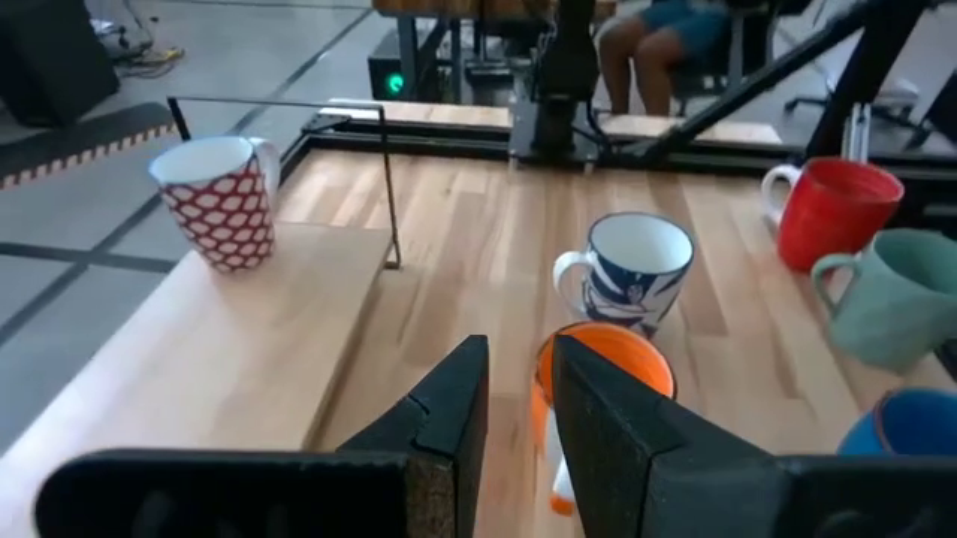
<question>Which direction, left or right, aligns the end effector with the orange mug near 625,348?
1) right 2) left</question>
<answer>1) right</answer>
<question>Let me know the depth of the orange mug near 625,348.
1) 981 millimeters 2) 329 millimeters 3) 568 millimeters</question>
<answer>2) 329 millimeters</answer>
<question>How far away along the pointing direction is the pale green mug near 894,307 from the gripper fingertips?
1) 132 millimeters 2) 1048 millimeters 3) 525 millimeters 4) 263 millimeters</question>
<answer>4) 263 millimeters</answer>
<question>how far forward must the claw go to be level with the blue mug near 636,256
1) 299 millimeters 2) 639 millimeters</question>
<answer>1) 299 millimeters</answer>
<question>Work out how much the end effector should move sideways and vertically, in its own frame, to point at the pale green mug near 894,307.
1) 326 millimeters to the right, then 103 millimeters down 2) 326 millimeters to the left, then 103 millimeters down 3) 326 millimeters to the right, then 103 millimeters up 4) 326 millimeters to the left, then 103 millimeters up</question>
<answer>1) 326 millimeters to the right, then 103 millimeters down</answer>
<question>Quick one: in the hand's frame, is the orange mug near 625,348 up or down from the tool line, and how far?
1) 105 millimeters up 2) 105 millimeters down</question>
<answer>2) 105 millimeters down</answer>
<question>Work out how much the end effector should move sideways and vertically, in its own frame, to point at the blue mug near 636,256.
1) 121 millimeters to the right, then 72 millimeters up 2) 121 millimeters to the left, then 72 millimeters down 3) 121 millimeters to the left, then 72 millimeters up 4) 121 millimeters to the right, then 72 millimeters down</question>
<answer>4) 121 millimeters to the right, then 72 millimeters down</answer>
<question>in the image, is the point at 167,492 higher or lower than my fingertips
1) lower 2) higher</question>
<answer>1) lower</answer>
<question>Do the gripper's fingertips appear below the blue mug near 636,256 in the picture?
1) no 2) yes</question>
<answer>2) yes</answer>
